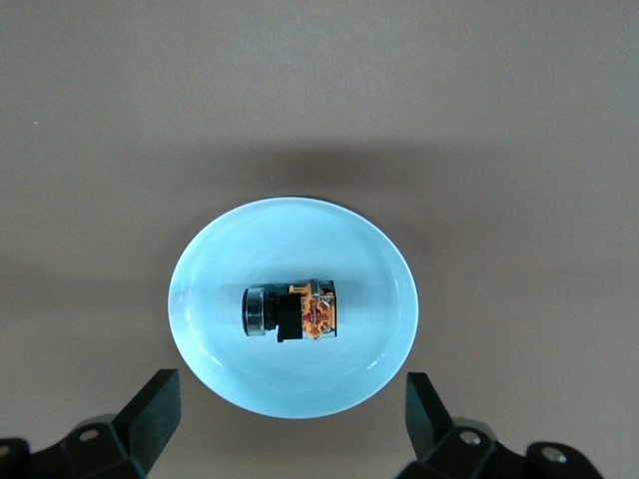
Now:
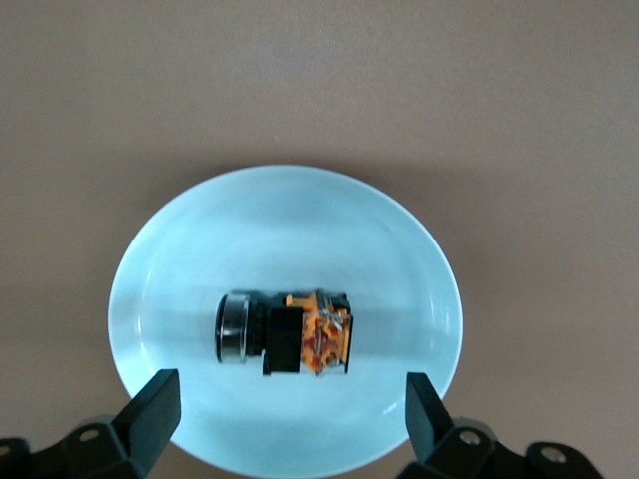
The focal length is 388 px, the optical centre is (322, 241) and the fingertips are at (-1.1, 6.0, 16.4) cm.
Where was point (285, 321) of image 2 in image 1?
[289, 303]
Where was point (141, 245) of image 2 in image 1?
[186, 260]
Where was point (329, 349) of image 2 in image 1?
[322, 320]
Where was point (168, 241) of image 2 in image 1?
[204, 254]
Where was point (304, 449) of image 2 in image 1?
[310, 396]
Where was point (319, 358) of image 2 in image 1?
[315, 327]
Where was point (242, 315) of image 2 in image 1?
[259, 302]
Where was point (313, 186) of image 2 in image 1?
[301, 207]
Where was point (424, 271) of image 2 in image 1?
[387, 259]
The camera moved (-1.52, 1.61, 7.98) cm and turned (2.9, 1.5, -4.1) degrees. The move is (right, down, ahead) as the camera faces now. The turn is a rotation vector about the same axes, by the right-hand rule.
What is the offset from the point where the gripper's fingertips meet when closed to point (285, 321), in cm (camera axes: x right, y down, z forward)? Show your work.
Same point in image 1: (289, 303)
Lens distortion: small, but the shift is too small to rely on once the turn is undone
Estimated depth ≈ 18.6 cm
Right of the camera = (x - centre x) × depth / focal length = (285 - 322) × 18.6 / 388 = -1.8 cm
Down from the camera = (y - centre y) × depth / focal length = (321 - 241) × 18.6 / 388 = 3.8 cm
From the fingertips = (right, down, depth) - fingertips = (-1.8, 3.8, 18.6) - (-1.1, 6.0, 16.4) = (-0.7, -2.2, 2.2) cm
Is that point where the fingertips would close? no
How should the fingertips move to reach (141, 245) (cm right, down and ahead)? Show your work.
Same point in image 1: (186, 260)
Lens distortion: small
With the camera's turn undone = (186, 260) rotated by (-2.9, -1.5, 4.1) degrees = (172, 270)
Shift in x = 172 - 141 = 31 px
Pixels from centre = 172 - 322 = -150 px
Depth = (focal length × move right - pixels from centre × move ahead) / shift = (388 × (-1.52) - (-150) × 7.98) / 31 = (-589.76 - (-1197)) / 31 = 607.24 / 31 = 19.6 cm
Right of the camera = (x - centre x) × depth / focal length = (141 - 322) × 19.6 / 388 = -9.1 cm
Down from the camera = (y - centre y) × depth / focal length = (245 - 241) × 19.6 / 388 = 0.2 cm
From the fingertips = (right, down, depth) - fingertips = (-9.1, 0.2, 19.6) - (-1.1, 6.0, 16.4) = (-8.0, -5.8, 3.2) cm
Is that point where the fingertips would close? no
